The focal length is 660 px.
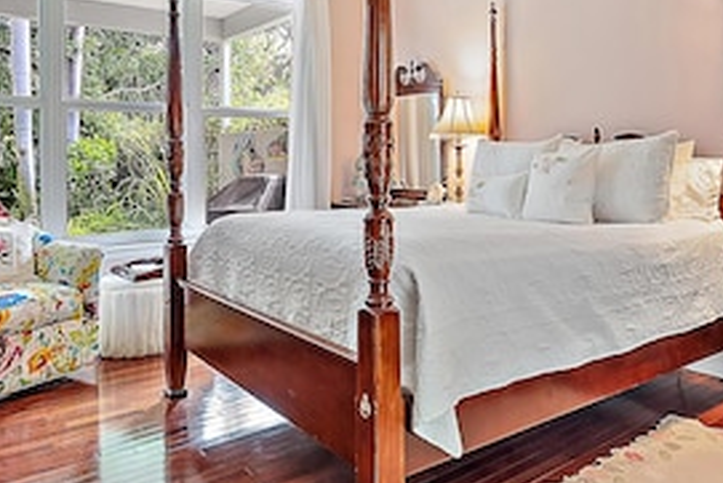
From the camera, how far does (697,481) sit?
2372 millimetres

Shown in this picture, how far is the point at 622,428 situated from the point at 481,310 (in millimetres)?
1201

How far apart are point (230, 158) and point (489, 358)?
3.18 metres

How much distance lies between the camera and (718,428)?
112 inches

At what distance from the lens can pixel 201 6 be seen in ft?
14.5

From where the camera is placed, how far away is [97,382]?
11.1 feet

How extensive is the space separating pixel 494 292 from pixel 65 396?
216 centimetres

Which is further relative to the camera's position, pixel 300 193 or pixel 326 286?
pixel 300 193

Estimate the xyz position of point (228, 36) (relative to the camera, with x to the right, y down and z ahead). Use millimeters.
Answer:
(-967, -1511, 4627)

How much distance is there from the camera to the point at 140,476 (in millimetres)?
2422

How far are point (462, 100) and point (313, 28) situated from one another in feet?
4.10

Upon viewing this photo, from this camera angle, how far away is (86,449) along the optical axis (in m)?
2.63

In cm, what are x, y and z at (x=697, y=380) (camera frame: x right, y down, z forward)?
(168, 66, 346)

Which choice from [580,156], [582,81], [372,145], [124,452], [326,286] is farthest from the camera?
[582,81]

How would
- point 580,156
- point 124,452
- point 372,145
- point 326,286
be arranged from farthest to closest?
point 580,156 > point 124,452 > point 326,286 > point 372,145

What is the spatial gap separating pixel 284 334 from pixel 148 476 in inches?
26.6

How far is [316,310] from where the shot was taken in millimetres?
2182

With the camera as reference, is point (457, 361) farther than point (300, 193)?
No

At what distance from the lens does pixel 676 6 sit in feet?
10.8

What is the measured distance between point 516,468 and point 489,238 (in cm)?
82

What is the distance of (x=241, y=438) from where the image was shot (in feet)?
8.89

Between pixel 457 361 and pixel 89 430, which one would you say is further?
pixel 89 430

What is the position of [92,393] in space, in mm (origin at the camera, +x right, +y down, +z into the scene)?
(-1257, 678, 3217)
